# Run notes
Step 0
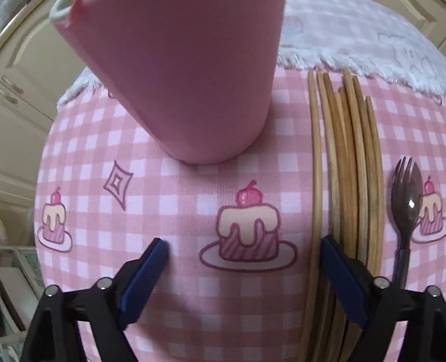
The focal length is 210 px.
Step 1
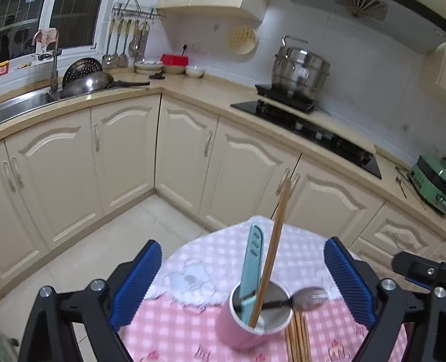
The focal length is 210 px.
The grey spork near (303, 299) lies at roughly 21 cm from the camera.
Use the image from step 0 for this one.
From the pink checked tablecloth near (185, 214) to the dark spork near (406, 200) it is 14 cm.
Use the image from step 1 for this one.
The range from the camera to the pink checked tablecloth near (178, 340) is 24 cm.
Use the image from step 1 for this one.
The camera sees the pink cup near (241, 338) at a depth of 20 cm.
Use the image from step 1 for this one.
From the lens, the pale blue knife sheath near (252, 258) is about 23 cm away.
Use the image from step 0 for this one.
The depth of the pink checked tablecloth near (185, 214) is 12 cm.
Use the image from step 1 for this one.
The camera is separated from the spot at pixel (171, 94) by 103 cm.
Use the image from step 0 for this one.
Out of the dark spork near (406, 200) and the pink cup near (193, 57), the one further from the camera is the dark spork.
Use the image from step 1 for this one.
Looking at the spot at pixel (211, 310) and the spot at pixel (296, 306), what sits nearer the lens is the spot at pixel (296, 306).
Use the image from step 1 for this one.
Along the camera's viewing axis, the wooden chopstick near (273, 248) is 24 cm out.
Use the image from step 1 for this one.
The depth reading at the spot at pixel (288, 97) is 91 cm.
